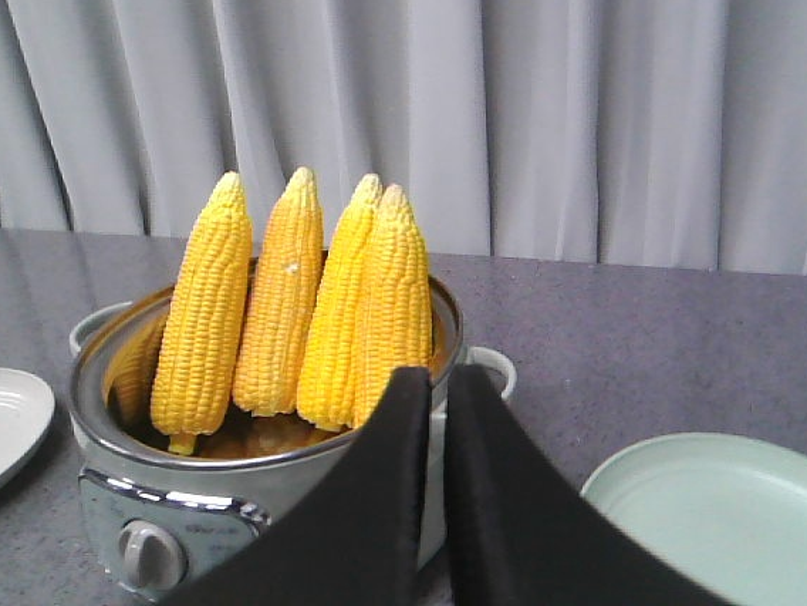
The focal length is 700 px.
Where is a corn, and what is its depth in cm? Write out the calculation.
Pixel: (293, 300)
Edges: (259, 416), (308, 169)
Apparent size = sqrt((308 - 259)^2 + (416 - 169)^2) = 252 px
True size: about 18.2 cm
Distance = focal length * true size / apparent size = 700 * 18.2 / 252 = 50.6 cm
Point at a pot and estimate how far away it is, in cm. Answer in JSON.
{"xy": [144, 507], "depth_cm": 34.8}
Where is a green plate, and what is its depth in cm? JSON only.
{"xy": [753, 515], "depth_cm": 45.3}
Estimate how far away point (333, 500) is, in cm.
7.6
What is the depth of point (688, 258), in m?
0.784
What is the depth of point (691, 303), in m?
0.718
